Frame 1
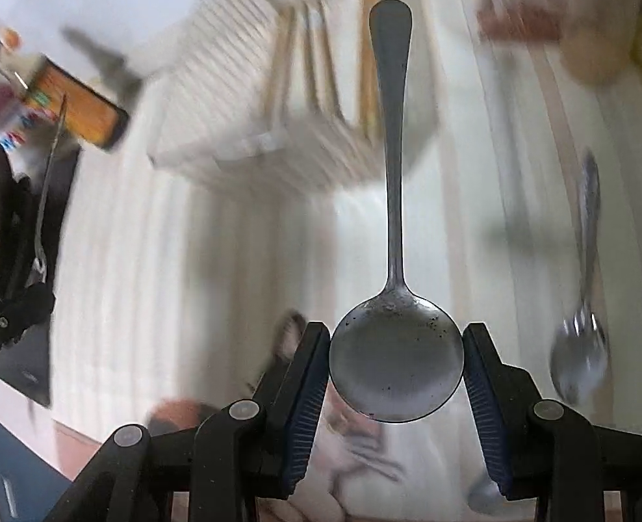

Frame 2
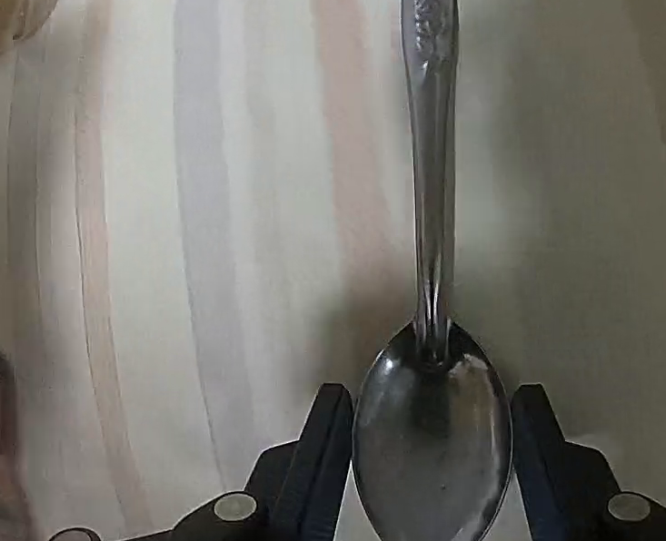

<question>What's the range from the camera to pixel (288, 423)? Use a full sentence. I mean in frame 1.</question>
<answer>Relative to the camera, pixel (288, 423) sits at a depth of 7.9 cm.</answer>
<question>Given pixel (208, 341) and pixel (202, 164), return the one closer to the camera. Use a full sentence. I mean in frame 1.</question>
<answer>Measured from the camera, the closer of pixel (208, 341) and pixel (202, 164) is pixel (202, 164).</answer>
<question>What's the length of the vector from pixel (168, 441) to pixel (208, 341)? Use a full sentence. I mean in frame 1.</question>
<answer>Pixel (208, 341) lies at a distance from pixel (168, 441) of about 25.2 cm.</answer>
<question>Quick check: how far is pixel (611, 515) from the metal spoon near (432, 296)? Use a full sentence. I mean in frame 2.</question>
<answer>From pixel (611, 515) to the metal spoon near (432, 296) it is 5.4 cm.</answer>
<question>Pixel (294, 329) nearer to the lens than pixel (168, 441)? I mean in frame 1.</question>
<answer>no</answer>
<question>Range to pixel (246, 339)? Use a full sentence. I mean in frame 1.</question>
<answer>The z-distance from the camera to pixel (246, 339) is 30.1 cm.</answer>
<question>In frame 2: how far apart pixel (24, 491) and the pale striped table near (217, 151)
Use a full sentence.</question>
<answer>The direct distance between pixel (24, 491) and the pale striped table near (217, 151) works out to 11.8 cm.</answer>
